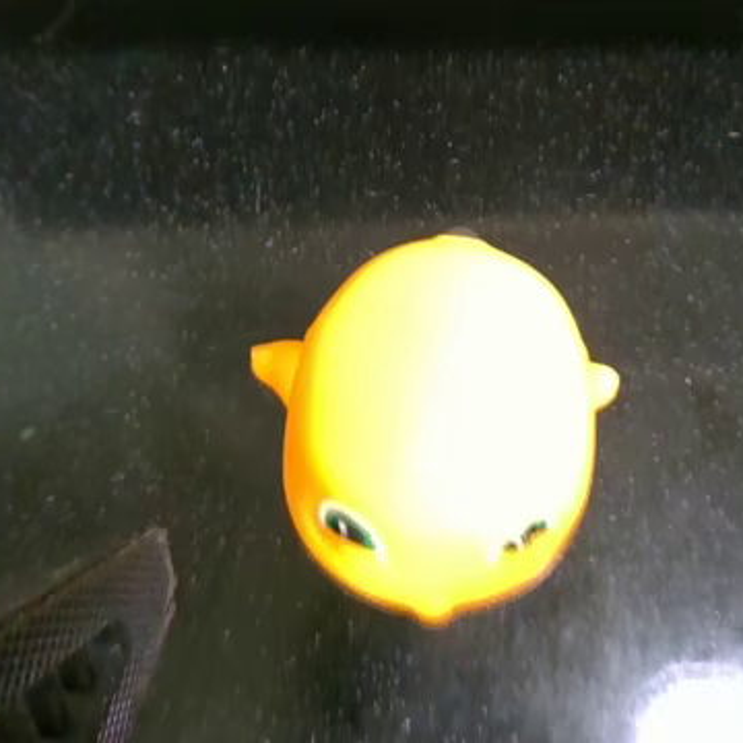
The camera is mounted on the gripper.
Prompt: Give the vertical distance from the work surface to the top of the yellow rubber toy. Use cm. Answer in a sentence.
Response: It reaches 14 centimeters.

